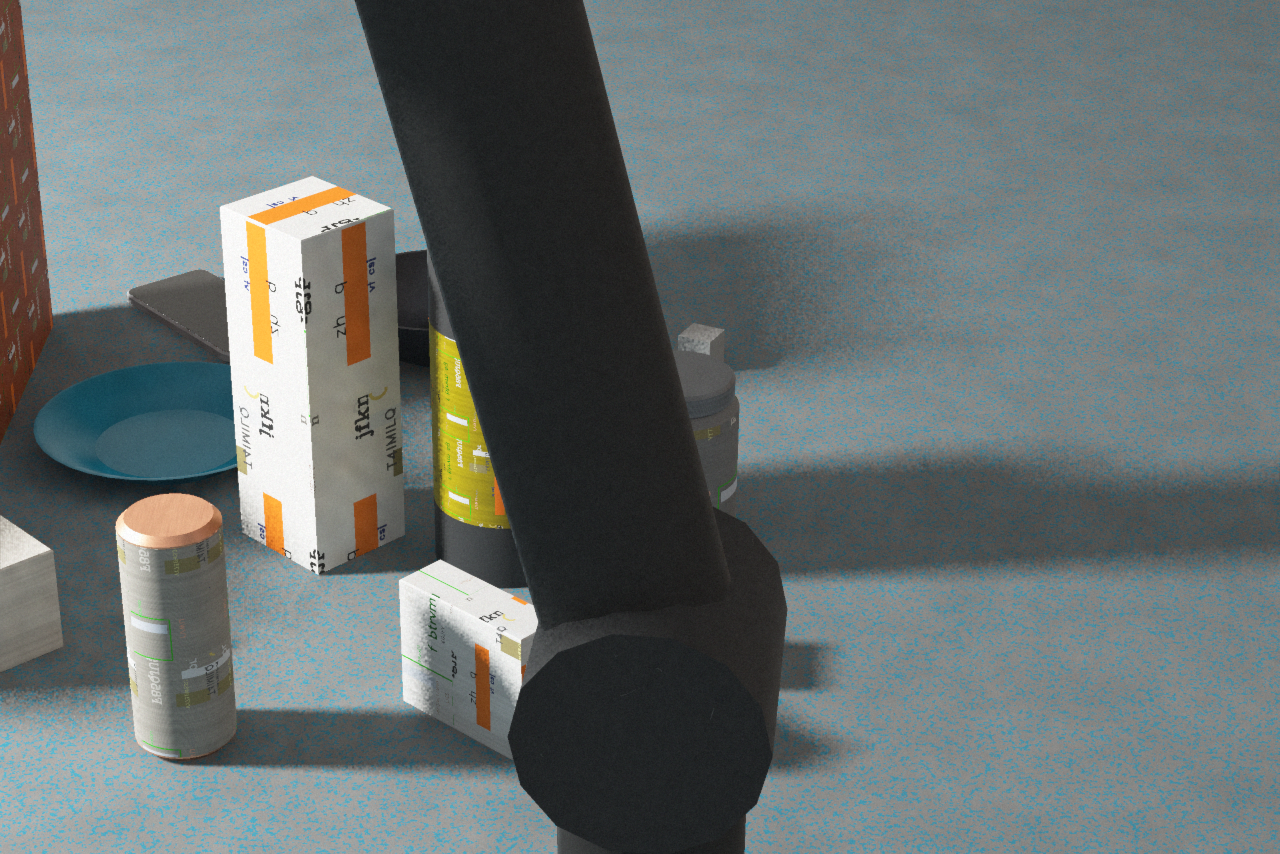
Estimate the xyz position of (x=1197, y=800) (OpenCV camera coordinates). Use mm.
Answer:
(286, 191, 1301)

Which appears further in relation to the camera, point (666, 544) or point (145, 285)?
point (145, 285)

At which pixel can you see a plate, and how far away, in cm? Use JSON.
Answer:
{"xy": [145, 423], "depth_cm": 165.8}

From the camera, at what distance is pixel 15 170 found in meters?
1.679

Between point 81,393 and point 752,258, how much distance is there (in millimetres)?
531

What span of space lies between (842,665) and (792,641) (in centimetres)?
3.6

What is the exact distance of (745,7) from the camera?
2.478 m

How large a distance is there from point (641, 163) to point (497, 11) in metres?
1.202

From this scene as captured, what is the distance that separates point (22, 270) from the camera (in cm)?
170.1

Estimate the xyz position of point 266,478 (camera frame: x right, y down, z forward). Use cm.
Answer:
(-22.0, 3.0, 149.9)

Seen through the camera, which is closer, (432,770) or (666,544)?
(666,544)

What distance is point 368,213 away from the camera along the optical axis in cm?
143.4

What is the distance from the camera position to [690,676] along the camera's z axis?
0.992 m

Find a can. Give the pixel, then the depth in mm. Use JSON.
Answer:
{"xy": [177, 625], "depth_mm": 1281}

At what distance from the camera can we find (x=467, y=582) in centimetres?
133.8

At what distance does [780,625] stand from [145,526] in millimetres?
364

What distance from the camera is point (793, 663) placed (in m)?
1.414

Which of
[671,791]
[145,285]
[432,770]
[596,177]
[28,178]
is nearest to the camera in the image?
[596,177]

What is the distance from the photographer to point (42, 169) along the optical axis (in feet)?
6.795
